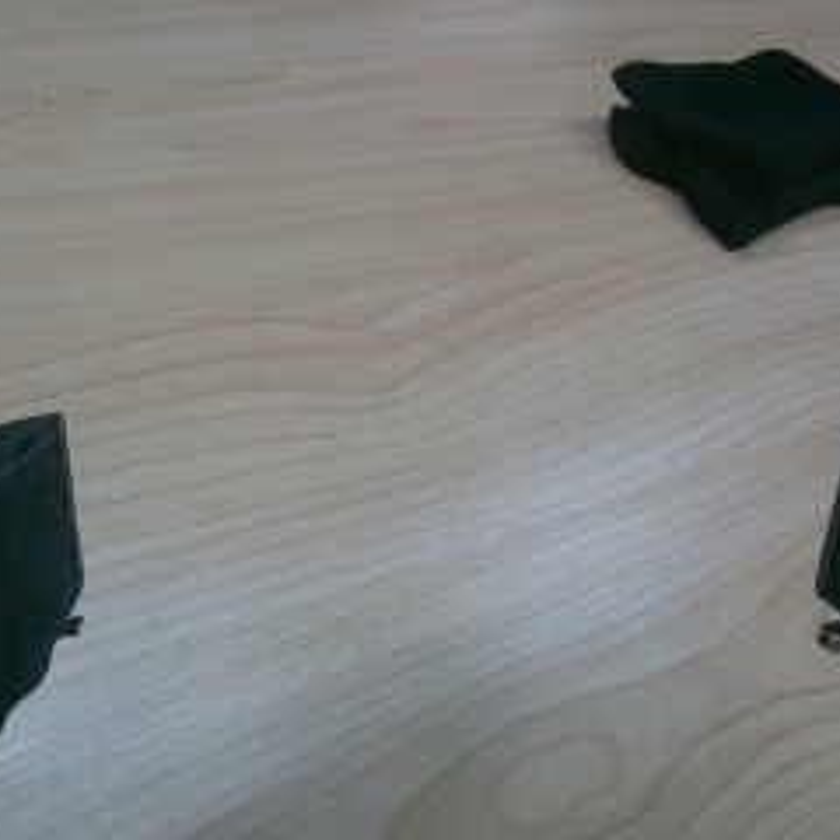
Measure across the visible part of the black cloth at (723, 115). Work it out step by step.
Real size: about 8.4 cm
Edge pixels: (659, 63), (833, 205)
Size in pixels = sqrt((833 - 659)^2 + (205 - 63)^2) = 225 px
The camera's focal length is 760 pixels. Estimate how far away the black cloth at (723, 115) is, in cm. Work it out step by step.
Distance from the camera = focal length * real size / size in pixels = 760 * 8.4 / 225 = 28.4 cm
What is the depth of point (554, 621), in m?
0.15
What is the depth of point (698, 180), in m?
0.26
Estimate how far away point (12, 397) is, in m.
0.18
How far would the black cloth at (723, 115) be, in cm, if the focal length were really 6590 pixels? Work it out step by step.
Distance from the camera = focal length * real size / size in pixels = 6590 * 8.4 / 225 = 246.0 cm
